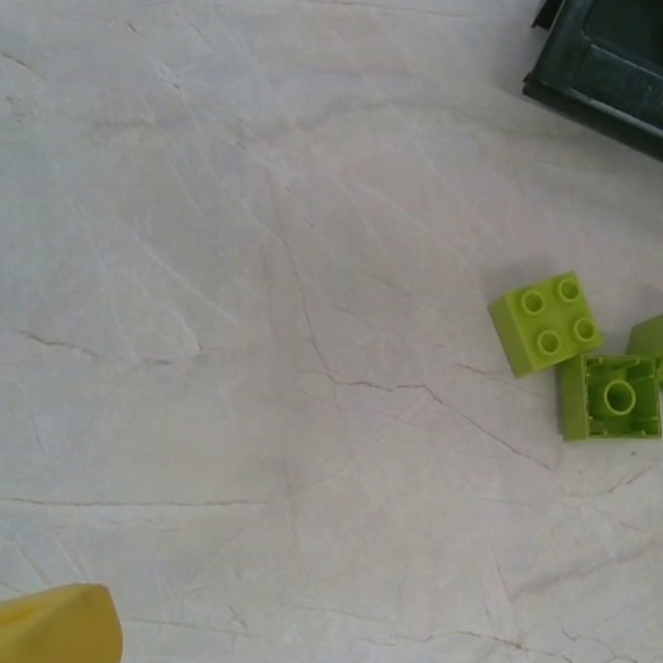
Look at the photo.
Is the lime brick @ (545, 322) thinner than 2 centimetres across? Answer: no
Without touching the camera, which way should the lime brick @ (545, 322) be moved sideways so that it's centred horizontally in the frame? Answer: left
